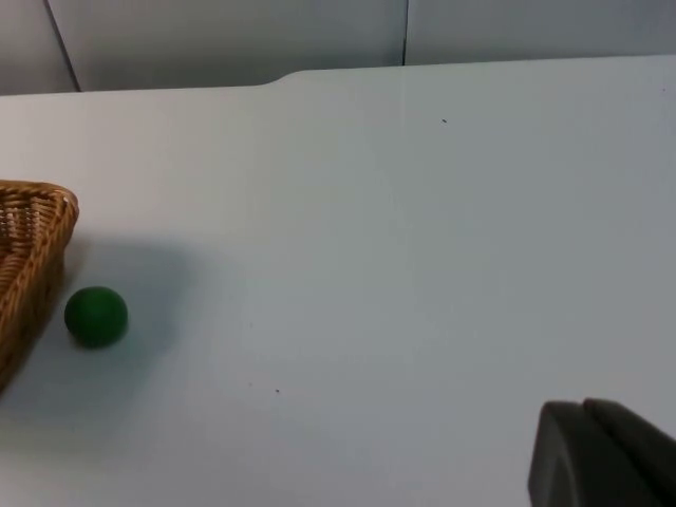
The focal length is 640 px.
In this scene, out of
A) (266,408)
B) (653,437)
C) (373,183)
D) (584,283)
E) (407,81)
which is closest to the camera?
(653,437)

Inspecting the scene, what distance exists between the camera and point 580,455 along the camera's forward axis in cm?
9.7

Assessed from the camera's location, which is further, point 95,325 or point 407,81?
point 407,81

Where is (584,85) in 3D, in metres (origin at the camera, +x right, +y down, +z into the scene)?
(0.280, -0.212, 0.735)

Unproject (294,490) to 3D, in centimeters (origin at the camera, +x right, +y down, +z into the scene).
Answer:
(-2.7, 13.8, 40.8)

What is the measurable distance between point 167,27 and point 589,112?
0.49m

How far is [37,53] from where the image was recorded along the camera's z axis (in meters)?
0.79

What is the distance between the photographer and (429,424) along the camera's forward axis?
43.8cm

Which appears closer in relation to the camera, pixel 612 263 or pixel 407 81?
pixel 612 263

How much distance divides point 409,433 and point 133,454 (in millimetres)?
183

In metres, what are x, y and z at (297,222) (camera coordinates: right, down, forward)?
(-0.036, -0.045, 0.586)

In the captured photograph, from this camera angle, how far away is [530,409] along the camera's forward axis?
0.44 meters

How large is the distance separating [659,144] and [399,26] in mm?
322

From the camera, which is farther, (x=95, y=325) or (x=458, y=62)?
(x=458, y=62)

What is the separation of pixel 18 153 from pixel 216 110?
208 millimetres

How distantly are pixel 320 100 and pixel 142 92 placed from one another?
209 millimetres

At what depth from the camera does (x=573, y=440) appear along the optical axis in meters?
0.10

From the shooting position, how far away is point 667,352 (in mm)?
473

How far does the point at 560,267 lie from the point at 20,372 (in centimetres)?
42.9

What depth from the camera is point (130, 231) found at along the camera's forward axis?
0.58 metres

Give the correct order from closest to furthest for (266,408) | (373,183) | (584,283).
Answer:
(266,408) → (584,283) → (373,183)

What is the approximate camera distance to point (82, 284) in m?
0.54

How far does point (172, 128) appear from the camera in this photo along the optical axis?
27.48 inches
